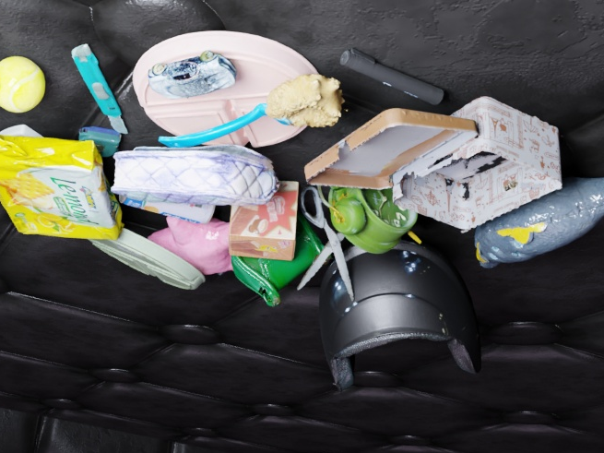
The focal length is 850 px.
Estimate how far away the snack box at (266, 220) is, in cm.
122.4
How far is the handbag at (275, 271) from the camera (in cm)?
127.2
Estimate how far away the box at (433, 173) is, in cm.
101.8
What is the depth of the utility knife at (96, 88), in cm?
104.7
